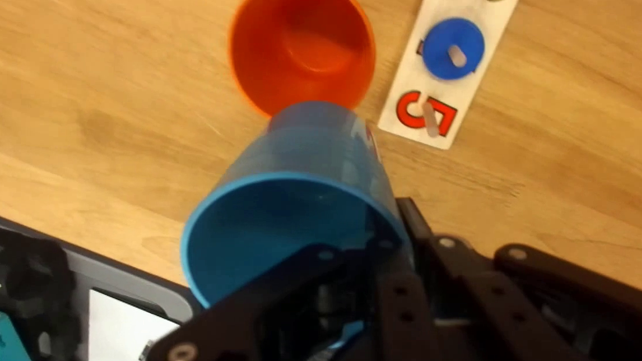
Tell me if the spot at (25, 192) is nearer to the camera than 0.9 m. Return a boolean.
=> true
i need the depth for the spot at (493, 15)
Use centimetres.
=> 26.8 cm
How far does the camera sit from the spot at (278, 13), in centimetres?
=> 27.5 cm
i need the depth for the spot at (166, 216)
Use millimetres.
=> 385 mm
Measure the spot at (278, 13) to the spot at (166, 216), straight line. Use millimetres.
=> 211 mm
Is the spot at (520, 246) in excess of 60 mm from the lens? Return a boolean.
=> true
